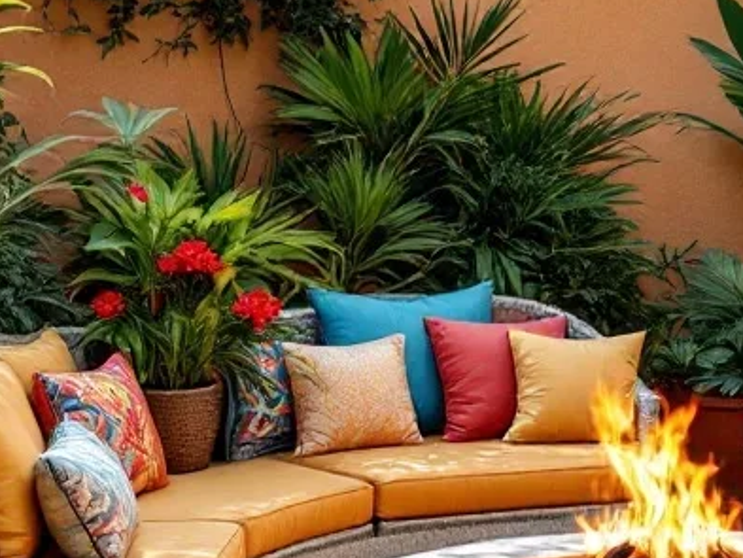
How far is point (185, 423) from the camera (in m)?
6.480
